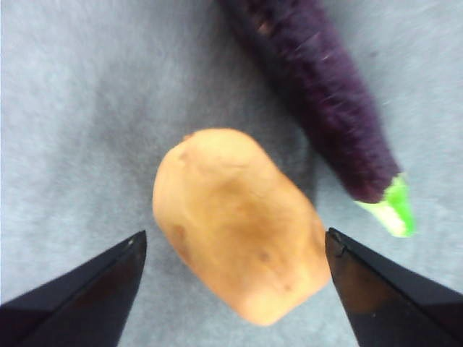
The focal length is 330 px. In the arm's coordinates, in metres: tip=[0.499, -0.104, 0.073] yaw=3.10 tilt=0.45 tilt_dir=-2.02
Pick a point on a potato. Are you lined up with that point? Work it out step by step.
Potato: at (238, 224)
Where the gripper would land: (236, 240)
Gap right in the picture ≈ 0.001 m
Gap up in the picture ≈ 0.007 m
Picture right, in the arm's axes = (cos(yaw), sin(yaw)) = (cos(3.10), sin(3.10)) = (-0.999, 0.042)
Picture up, in the arm's axes = (-sin(yaw), cos(yaw)) = (-0.042, -0.999)
Move = gap right * picture right + gap up * picture up = 0.001 * (-0.999, 0.042) + 0.007 * (-0.042, -0.999) = (-0.001, -0.007) m
New position = tip + move = (0.499, -0.104) + (-0.001, -0.007) = (0.498, -0.111) m
Length of the move = sqrt((-0.001)^2 + (-0.007)^2) = 0.007 m
Lined up (within 0.02 m)? 0.007 < 0.02, so yes
